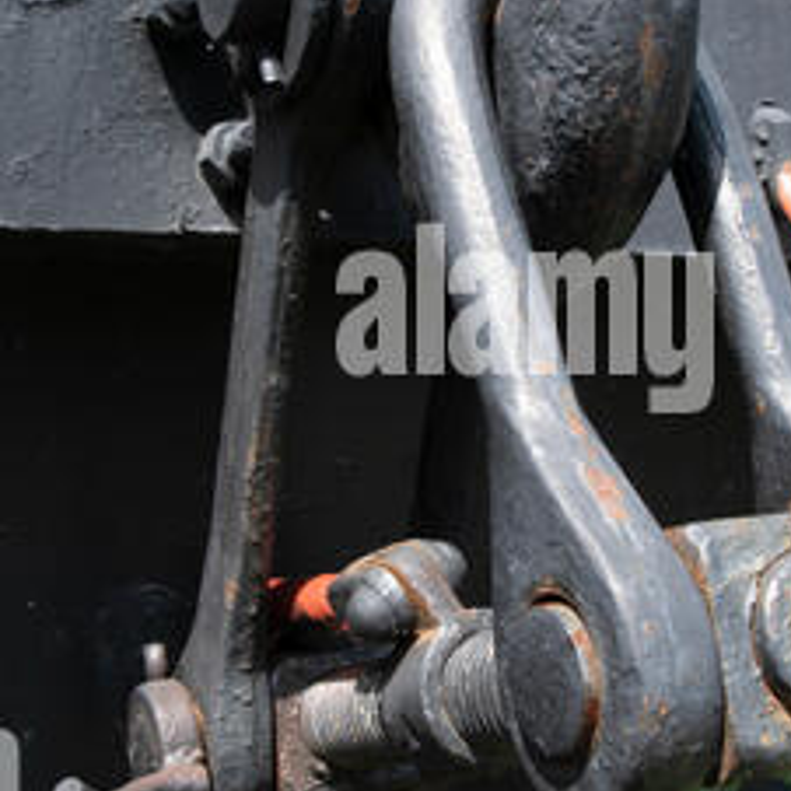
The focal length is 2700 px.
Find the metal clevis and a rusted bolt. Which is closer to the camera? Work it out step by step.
Metal clevis: pixel (516, 173), depth ≈ 97.6 cm
Rusted bolt: pixel (551, 680), depth ≈ 86.9 cm
Comparison: 86.9 < 97.6
Closer: rusted bolt
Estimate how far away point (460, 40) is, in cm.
95.1
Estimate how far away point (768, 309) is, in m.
0.997
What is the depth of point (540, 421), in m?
0.895
